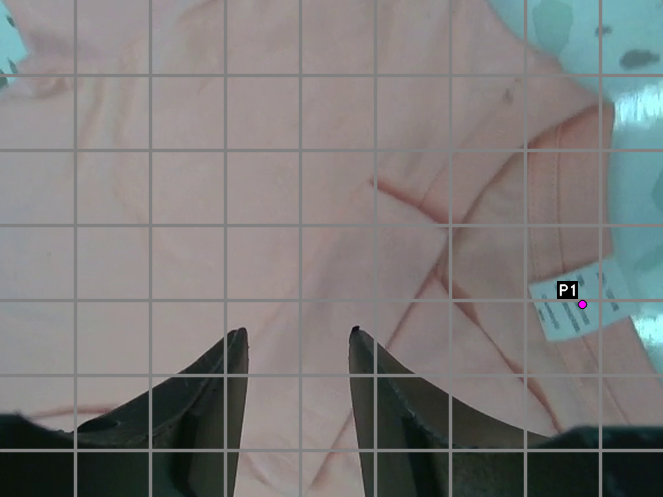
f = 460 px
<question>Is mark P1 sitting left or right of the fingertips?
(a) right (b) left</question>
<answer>(a) right</answer>
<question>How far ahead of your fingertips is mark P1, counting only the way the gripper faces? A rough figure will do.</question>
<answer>3 cm</answer>
